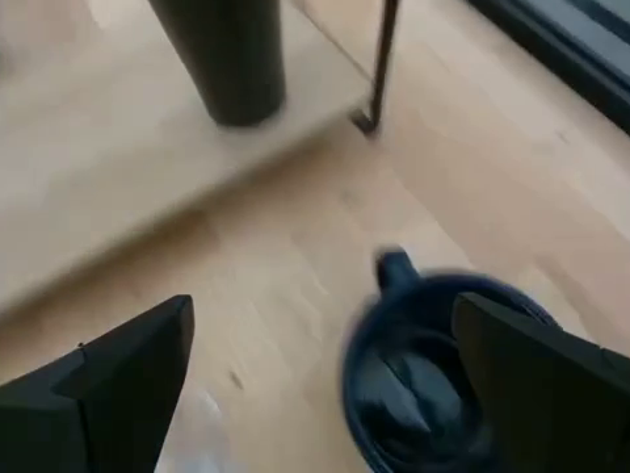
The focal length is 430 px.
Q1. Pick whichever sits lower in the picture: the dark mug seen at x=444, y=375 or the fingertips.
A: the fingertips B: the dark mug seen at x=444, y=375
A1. B

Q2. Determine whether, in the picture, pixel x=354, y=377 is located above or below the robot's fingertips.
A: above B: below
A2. B

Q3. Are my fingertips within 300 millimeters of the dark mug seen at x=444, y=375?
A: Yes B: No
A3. A

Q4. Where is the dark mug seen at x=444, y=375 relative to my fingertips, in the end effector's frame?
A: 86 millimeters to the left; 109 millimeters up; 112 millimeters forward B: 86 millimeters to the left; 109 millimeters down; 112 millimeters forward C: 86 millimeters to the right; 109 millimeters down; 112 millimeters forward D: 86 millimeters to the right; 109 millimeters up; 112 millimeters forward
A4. C

